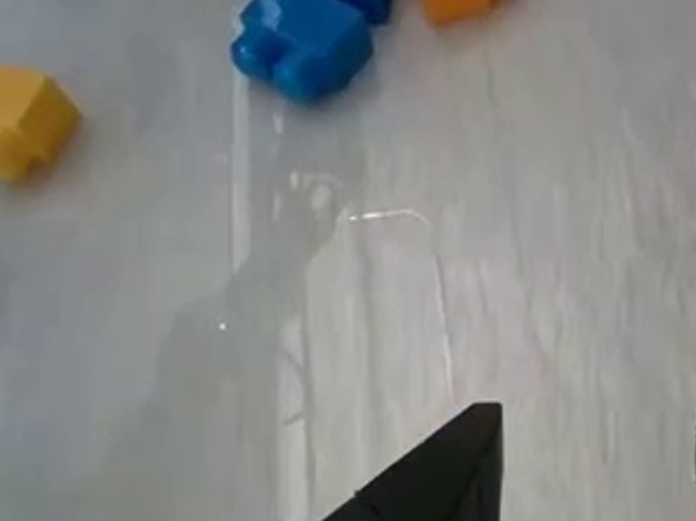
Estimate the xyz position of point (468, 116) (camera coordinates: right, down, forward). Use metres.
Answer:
(0.069, -0.081, 0.432)

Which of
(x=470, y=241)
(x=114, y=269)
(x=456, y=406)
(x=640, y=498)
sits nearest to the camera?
(x=640, y=498)

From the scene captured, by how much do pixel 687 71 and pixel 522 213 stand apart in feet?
0.436

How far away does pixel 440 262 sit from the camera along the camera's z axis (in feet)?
1.280

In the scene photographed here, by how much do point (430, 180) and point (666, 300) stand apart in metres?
0.141

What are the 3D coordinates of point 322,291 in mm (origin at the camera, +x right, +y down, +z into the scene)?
(-11, 16, 399)

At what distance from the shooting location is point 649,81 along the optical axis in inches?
16.38

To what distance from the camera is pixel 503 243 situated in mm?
387

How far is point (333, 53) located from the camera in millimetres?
443

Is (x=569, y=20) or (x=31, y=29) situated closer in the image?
(x=569, y=20)

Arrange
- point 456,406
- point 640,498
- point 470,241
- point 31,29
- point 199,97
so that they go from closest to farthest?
point 640,498 → point 456,406 → point 470,241 → point 199,97 → point 31,29

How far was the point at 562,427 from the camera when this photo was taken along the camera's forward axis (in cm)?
33.3

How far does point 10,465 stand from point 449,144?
26.9 cm

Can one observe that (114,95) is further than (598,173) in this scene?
Yes

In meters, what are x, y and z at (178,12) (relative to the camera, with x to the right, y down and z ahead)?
(-0.102, -0.155, 0.522)

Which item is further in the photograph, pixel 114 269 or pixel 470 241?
pixel 114 269

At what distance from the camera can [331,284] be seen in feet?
1.311

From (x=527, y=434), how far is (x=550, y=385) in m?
0.026

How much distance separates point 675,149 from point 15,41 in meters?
0.414

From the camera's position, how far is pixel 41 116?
18.43 inches

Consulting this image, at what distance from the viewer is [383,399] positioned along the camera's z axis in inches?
14.23

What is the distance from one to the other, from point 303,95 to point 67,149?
0.465 feet

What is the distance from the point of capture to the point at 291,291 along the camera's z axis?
403 millimetres
